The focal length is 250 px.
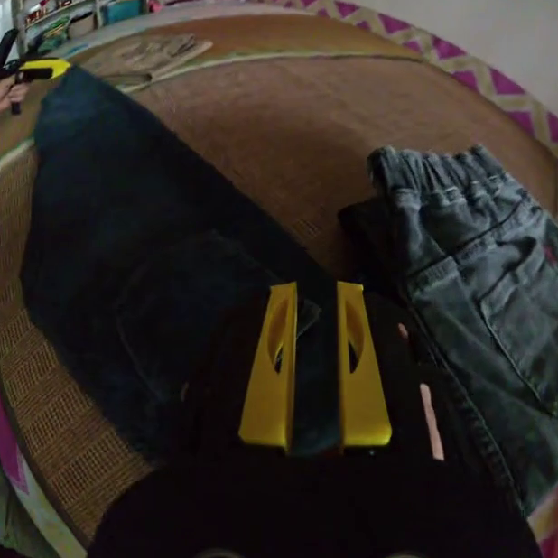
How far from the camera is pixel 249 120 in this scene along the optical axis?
0.45 meters

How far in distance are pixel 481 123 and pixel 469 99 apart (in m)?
0.32

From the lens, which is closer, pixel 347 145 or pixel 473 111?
pixel 347 145

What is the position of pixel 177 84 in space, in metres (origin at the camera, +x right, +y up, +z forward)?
(-0.277, 0.486, 0.521)

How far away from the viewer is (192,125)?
430 mm

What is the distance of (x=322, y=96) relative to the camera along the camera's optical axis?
1.777 ft

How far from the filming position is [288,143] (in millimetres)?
424

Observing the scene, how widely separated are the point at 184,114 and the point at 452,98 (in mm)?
1064

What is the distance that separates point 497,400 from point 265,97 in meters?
0.69

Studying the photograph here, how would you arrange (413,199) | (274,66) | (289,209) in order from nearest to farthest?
(413,199), (289,209), (274,66)

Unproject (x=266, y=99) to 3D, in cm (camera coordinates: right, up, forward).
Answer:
(-4.2, 40.4, 50.2)

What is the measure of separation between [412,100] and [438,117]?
10.5 centimetres

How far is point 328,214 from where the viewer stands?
35.1 cm

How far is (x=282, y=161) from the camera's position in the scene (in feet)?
1.30

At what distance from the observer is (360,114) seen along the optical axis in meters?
0.52

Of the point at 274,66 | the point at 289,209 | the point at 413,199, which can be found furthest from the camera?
the point at 274,66

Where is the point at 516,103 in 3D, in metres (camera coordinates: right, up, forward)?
(1.375, 1.110, 0.872)

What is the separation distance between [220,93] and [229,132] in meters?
0.18

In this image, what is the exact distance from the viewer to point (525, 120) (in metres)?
0.88

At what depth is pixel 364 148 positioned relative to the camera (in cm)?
44.4

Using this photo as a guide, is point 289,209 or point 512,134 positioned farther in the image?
point 512,134

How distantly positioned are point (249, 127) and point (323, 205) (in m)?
0.23

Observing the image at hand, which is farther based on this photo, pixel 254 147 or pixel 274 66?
pixel 274 66
